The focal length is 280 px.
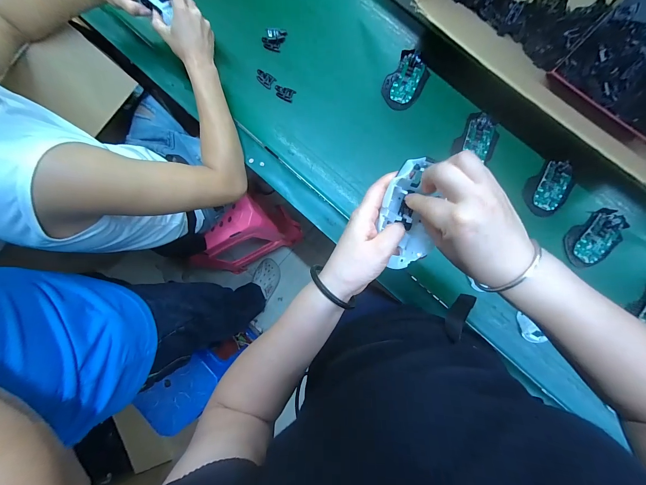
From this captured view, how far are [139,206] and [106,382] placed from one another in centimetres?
29.0

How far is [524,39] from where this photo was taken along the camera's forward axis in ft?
1.653

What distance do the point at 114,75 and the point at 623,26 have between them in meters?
0.976

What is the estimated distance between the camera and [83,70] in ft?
2.048

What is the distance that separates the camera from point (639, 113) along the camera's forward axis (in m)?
0.447

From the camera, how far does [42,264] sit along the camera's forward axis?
3.061 ft

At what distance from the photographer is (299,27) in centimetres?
59.1

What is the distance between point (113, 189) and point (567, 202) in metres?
0.774

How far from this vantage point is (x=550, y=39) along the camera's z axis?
49.0cm

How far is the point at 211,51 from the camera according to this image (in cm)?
53.0

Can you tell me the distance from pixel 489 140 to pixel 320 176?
33.2 centimetres

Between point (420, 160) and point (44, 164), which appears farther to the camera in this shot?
point (44, 164)

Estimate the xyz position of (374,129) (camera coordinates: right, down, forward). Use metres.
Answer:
(0.105, -0.230, 0.565)

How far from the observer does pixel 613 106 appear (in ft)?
1.486

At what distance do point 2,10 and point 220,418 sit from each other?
83.2 cm

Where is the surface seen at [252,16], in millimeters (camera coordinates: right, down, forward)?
(-150, -480, 591)

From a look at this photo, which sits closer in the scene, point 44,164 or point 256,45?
point 44,164

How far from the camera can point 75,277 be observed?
1.714 feet

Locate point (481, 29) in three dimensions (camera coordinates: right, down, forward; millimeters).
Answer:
(288, -387, 504)

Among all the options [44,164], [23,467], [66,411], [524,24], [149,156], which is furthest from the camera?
[149,156]

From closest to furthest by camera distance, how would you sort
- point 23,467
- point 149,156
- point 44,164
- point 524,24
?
point 23,467 < point 44,164 < point 524,24 < point 149,156

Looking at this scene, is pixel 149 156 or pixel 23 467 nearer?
pixel 23 467

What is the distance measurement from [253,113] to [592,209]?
685 mm
